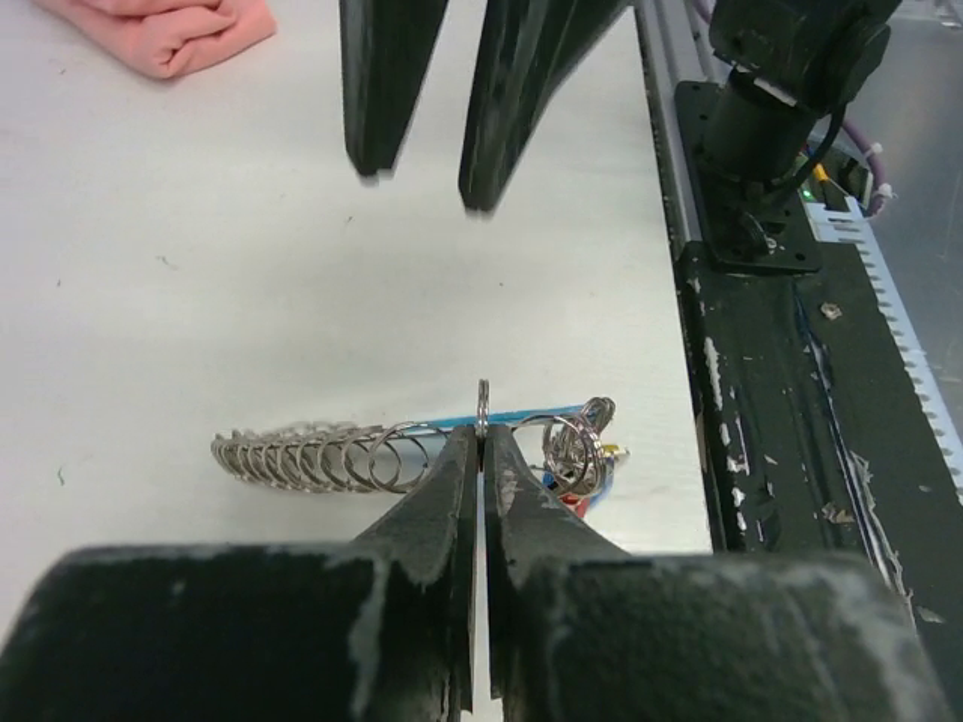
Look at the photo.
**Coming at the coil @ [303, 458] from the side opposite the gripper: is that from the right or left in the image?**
Left

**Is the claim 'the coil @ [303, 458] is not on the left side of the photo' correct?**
No

